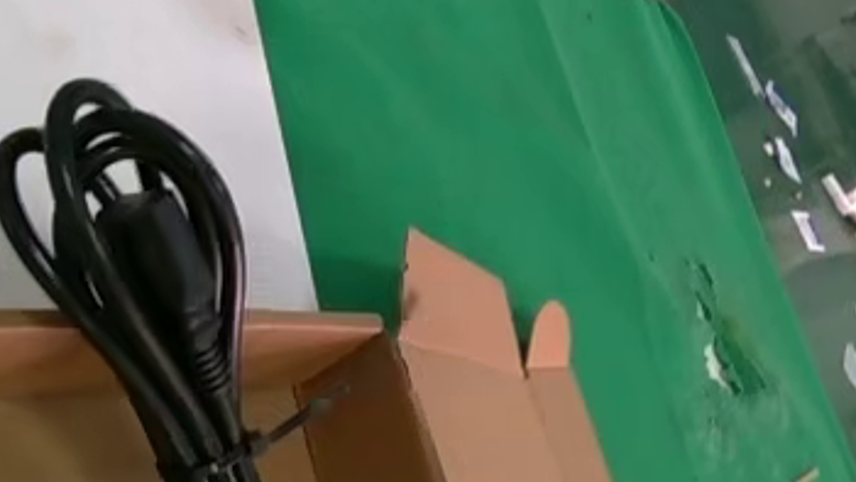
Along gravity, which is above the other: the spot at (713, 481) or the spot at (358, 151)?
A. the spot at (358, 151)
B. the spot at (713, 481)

B

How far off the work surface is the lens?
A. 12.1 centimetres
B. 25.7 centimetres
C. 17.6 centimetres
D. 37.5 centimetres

B

